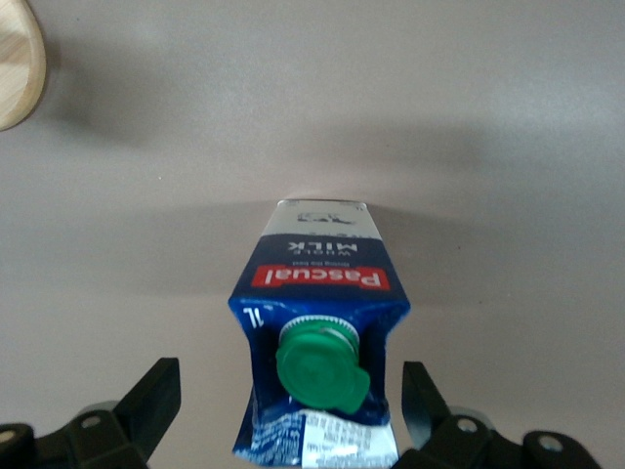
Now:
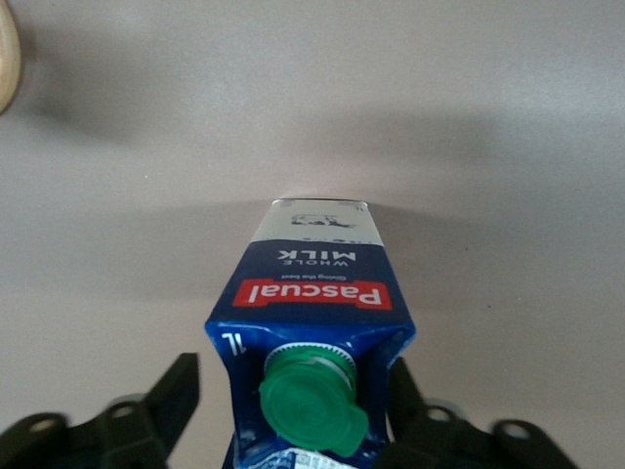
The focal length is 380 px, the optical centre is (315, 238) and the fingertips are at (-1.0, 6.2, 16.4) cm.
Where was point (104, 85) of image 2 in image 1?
[122, 93]
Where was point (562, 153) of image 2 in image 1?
[546, 159]
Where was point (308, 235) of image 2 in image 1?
[313, 230]
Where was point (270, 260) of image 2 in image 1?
[281, 250]
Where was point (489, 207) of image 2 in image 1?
[480, 209]
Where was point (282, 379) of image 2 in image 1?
[295, 347]
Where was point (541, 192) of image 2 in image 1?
[527, 195]
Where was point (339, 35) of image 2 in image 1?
[341, 49]
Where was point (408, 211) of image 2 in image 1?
[404, 212]
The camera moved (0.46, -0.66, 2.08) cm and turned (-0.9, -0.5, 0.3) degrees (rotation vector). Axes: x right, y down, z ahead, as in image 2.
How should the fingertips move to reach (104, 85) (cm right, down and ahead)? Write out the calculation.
Same point in image 1: (122, 93)
Lens distortion: small
With the camera's turn undone = (122, 93) rotated by (0.9, 0.5, -0.3) degrees = (124, 88)
Parallax in x = 124 − 104 = 20 px
Pixels from centre = 124 − 315 = -191 px
Depth = (focal length × move right − pixels from centre × move ahead) ÷ parallax = (380 × 0.46 − (-191) × 2.08) ÷ 20 = (174.8 − (-397.28)) ÷ 20 = 572.08 ÷ 20 = 28.6 cm
Right of the camera ≈ -16.1 cm
Down from the camera ≈ -11.7 cm
Offset = (right, down, depth) − fingertips = (-16.1, -11.7, 28.6) − (-1.0, 6.2, 16.4) = (-15.1, -17.9, 12.2) cm
Is that point where the fingertips would close? no
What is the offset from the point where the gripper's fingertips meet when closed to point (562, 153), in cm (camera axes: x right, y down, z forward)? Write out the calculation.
Same point in image 1: (546, 159)
Lens distortion: small, but the parallax is too slight for a reliable depth
Estimated depth ≈ 28.7 cm
Right of the camera ≈ 18.9 cm
Down from the camera ≈ -6.5 cm
Offset = (right, down, depth) − fingertips = (18.9, -6.5, 28.7) − (-1.0, 6.2, 16.4) = (19.9, -12.7, 12.3) cm
Is that point where the fingertips would close? no
